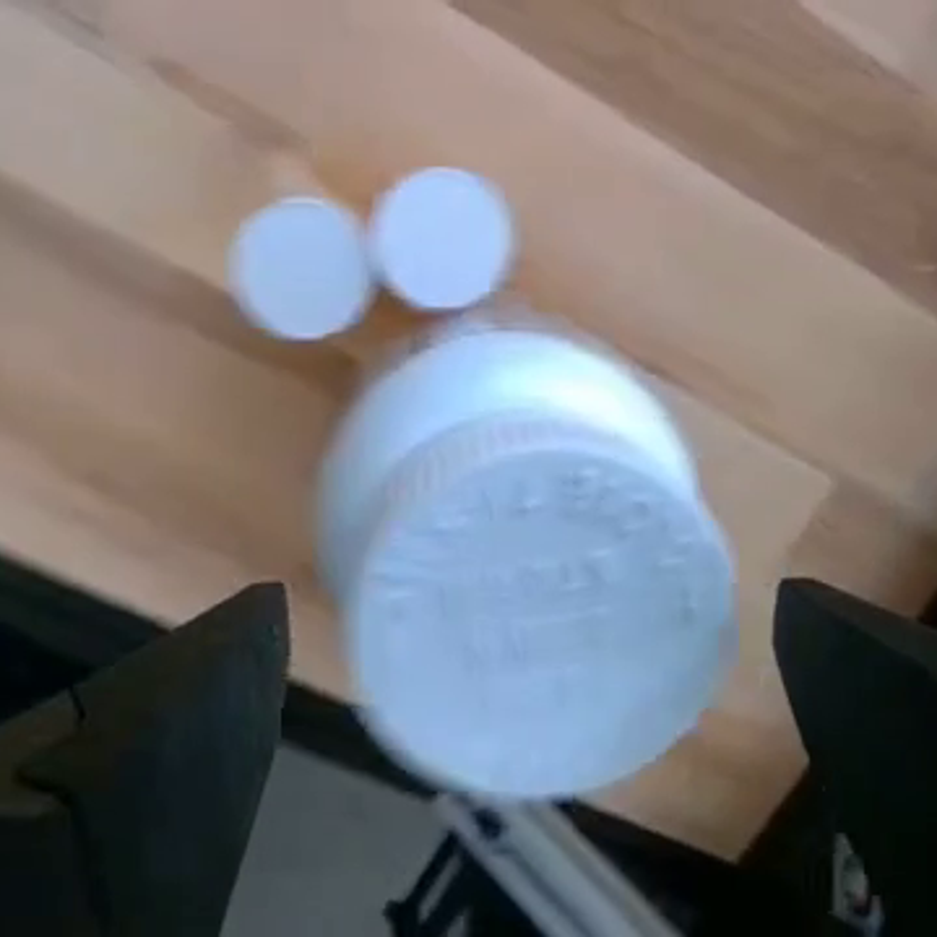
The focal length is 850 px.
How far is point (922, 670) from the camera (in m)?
0.077
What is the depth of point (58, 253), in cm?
21.2
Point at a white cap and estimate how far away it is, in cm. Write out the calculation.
Pixel: (300, 274)
Edges: (300, 199), (300, 339)
Size in pixels = 339 − 199 = 140 px
Physical size ≈ 2.6 cm
Depth = focal length × physical size / size in pixels = 850 × 2.6 / 140 = 15.8 cm
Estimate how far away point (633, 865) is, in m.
0.284
